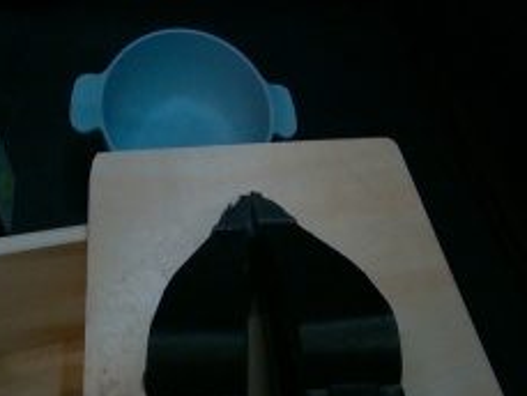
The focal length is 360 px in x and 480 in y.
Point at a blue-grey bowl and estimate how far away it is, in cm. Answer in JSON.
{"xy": [176, 100], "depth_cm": 31.2}
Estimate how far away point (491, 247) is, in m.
0.34
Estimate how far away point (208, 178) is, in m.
0.16
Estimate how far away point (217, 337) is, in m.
0.07
